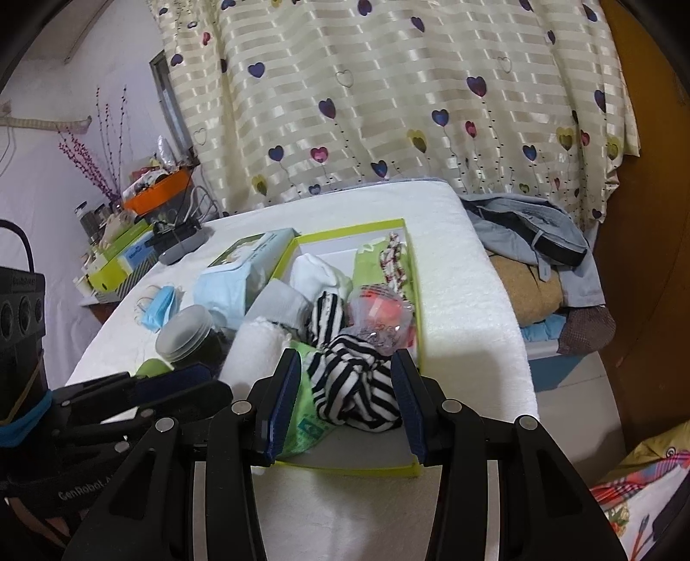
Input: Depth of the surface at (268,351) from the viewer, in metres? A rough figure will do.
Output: 0.17 metres
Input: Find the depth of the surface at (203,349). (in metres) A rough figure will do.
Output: 0.22 metres
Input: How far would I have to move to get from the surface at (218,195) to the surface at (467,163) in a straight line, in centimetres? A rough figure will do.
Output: 73 centimetres
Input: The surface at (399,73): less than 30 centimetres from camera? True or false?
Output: false
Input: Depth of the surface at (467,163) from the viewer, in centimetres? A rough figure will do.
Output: 62 centimetres
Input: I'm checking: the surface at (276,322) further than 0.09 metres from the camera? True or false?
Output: true
